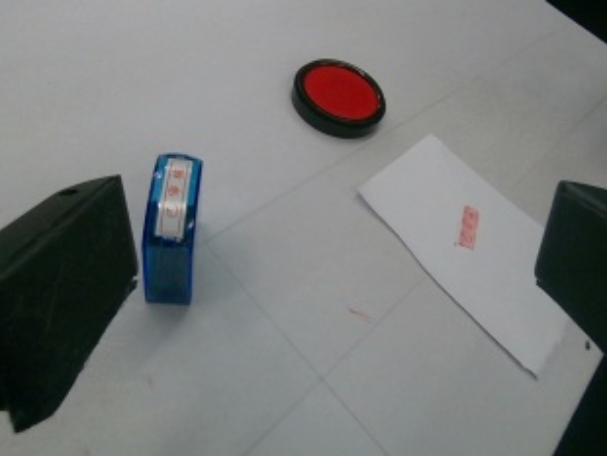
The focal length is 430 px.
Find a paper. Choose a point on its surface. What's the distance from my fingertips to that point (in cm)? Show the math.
Where the fingertips would meet: pixel (326, 216), depth ≈ 10.8 cm
Paper: pixel (470, 235), depth ≈ 28.0 cm
Forward = object depth − fingertip depth = 28.0 − 10.8 = 17.2 cm
Right of the fingertips ≈ 10.3 cm
Down from the fingertips ≈ 0.5 cm
Straight-line distance = √(forward² + right² + down²) = √(17.2² + 10.3² + 0.5²) = 20.1 cm
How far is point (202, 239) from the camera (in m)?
0.22
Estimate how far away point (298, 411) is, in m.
0.19
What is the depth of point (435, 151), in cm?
31.6
